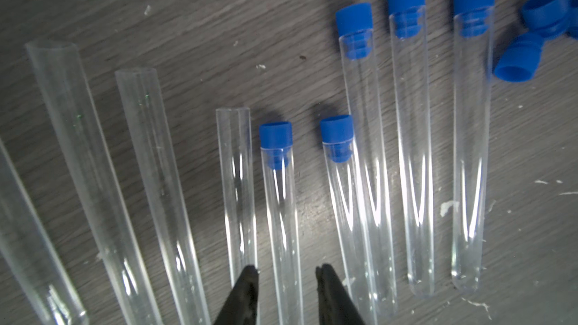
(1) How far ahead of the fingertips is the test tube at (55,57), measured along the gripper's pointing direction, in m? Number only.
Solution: 0.044
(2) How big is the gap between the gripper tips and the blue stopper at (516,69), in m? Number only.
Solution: 0.155
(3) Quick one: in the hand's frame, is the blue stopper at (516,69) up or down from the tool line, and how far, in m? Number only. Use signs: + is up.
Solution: +0.068
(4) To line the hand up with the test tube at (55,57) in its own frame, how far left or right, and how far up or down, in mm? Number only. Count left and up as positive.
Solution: +97, +75
